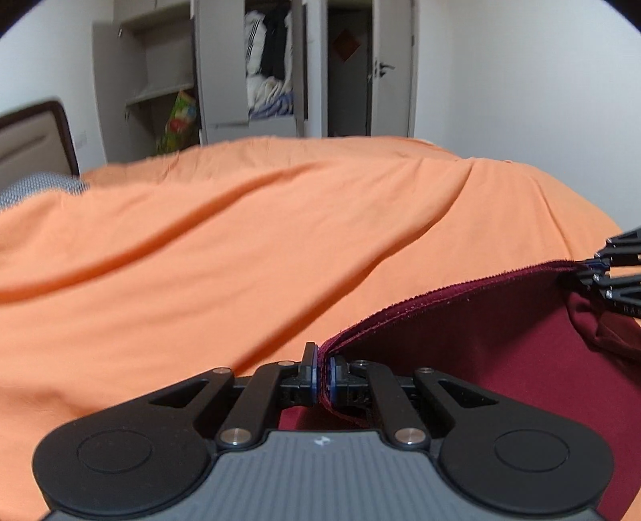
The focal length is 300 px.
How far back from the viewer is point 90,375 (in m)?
0.154

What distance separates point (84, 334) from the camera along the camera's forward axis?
18.5 cm

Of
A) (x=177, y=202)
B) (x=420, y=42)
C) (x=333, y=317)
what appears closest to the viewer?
(x=333, y=317)

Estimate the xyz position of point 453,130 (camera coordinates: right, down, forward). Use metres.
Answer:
(1.266, -1.445, 2.454)

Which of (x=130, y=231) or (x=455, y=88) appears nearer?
(x=130, y=231)

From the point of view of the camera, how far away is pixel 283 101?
2.276 metres

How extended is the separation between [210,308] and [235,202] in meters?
0.226

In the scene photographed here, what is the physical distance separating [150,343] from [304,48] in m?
2.547

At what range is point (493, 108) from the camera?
71.68 inches

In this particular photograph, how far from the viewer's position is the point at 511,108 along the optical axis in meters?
1.626

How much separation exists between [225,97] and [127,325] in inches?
102.70

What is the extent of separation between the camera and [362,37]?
2.950 m

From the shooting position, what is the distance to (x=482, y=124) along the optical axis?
2.022 m

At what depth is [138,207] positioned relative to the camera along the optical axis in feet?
1.290

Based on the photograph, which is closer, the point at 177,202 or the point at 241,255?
the point at 241,255

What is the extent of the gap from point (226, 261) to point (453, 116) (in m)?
2.936

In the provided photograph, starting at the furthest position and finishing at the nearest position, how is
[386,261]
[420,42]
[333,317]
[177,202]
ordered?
[420,42] → [177,202] → [386,261] → [333,317]

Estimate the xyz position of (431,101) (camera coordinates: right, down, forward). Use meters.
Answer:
(1.050, -1.733, 2.404)

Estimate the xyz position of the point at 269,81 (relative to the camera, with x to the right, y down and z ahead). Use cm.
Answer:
(-50.1, -174.5, 218.1)

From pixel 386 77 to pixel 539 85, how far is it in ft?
3.817

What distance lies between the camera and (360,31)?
9.575 ft

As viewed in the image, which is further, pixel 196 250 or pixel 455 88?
pixel 455 88

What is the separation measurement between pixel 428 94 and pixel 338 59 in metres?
2.074
